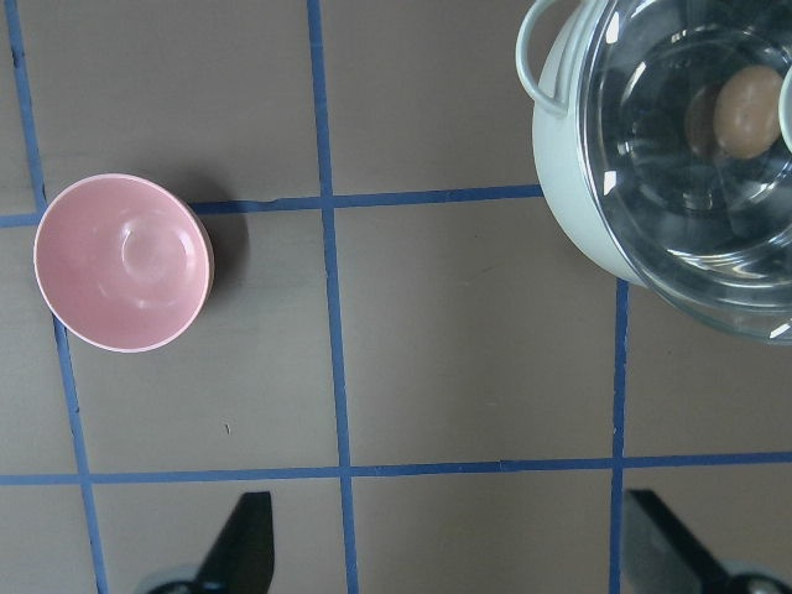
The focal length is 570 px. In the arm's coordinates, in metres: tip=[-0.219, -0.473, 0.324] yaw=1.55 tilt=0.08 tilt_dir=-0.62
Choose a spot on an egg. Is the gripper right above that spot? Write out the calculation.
Egg: at (746, 124)
Going straight down, the gripper lands at: (432, 300)
Offset right in the image ~ 0.204 m
Offset up in the image ~ 0.131 m
Image right, in the arm's axes = (cos(yaw), sin(yaw)) = (cos(1.55), sin(1.55)) = (0.021, 1.000)
Image up, in the arm's axes = (-sin(yaw), cos(yaw)) = (-1.000, 0.021)
Move = offset right * image right + offset up * image up = 0.204 * (0.021, 1.000) + 0.131 * (-1.000, 0.021) = (-0.127, 0.207) m
Target = tip + move = (-0.219, -0.473) + (-0.127, 0.207) = (-0.346, -0.266) m
Distance to move = sqrt((-0.127)**2 + 0.207**2) = 0.243 m
Lined up (within 0.02 m)? 0.243 >= 0.02, so no
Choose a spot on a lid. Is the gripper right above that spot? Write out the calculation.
Lid: at (688, 155)
Going straight down, the gripper lands at: (432, 300)
Offset right in the image ~ 0.183 m
Offset up in the image ~ 0.114 m
Image right, in the arm's axes = (cos(yaw), sin(yaw)) = (cos(1.55), sin(1.55)) = (0.021, 1.000)
Image up, in the arm's axes = (-sin(yaw), cos(yaw)) = (-1.000, 0.021)
Move = offset right * image right + offset up * image up = 0.183 * (0.021, 1.000) + 0.114 * (-1.000, 0.021) = (-0.110, 0.185) m
Target = tip + move = (-0.219, -0.473) + (-0.110, 0.185) = (-0.329, -0.288) m
Distance to move = sqrt((-0.110)**2 + 0.185**2) = 0.215 m
Lined up (within 0.02 m)? 0.215 >= 0.02, so no
